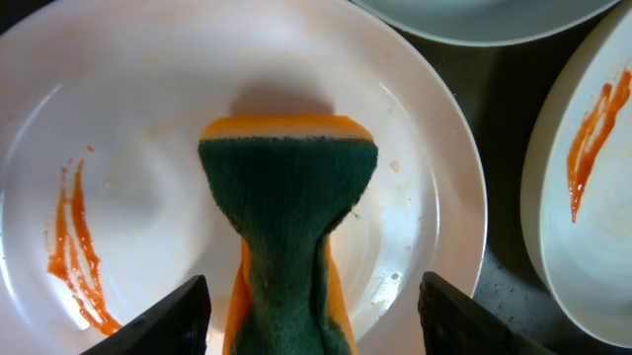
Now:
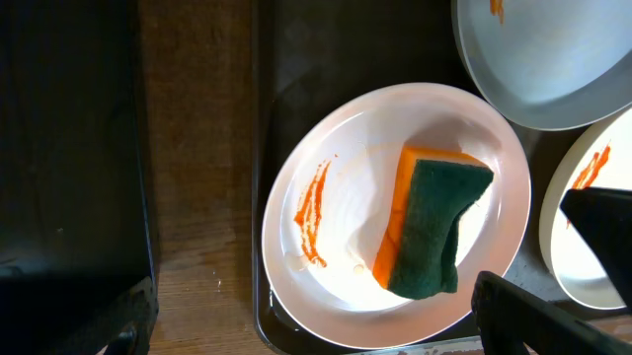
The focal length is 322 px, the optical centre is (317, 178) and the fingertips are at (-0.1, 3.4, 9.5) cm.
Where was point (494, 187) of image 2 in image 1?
[416, 170]
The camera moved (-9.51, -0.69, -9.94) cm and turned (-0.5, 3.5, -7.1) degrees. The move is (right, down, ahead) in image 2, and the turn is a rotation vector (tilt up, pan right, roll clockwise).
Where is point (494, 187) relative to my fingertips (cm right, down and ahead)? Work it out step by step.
In image 1: (416, 170)
Lens distortion: small
Corrected for the turn = (416, 170) rotated by (0.5, -3.5, 7.1) degrees = (395, 178)
Parallax in x = 395 - 494 = -99 px
Pixels from centre = 395 - 317 = 78 px
Depth = (focal length * move right - pixels from centre * move ahead) / parallax = (322 * (-9.51) - 78 * (-9.94)) / (-99) = (-3062.22 - (-775.32)) / (-99) = -2286.9 / (-99) = 23.1 cm
Right of the camera ~ 12.9 cm
Down from the camera ~ 0.7 cm
From the fingertips = (right, down, depth) - fingertips = (12.9, 0.7, 23.1) - (-0.1, 3.4, 9.5) = (13.0, -2.7, 13.6) cm
Between the fingers? no
